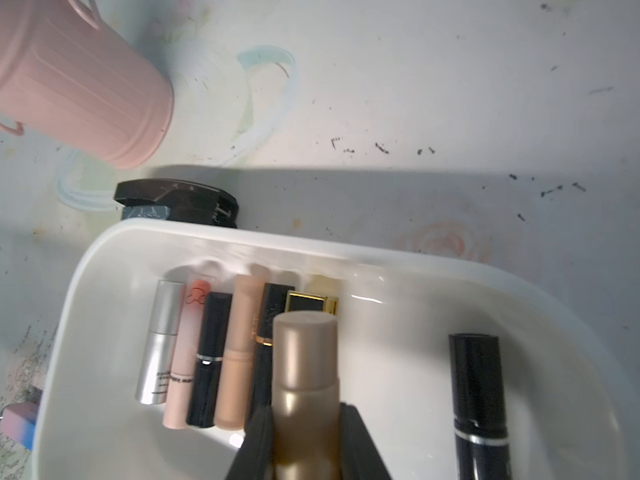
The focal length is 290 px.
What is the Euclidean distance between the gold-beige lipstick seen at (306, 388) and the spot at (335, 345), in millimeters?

Taking depth into account, the gold-beige lipstick seen at (306, 388) and the spot at (335, 345) are 15 mm apart.

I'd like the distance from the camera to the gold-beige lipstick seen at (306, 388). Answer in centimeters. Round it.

The estimated depth of the gold-beige lipstick seen at (306, 388) from the camera is 8 cm.

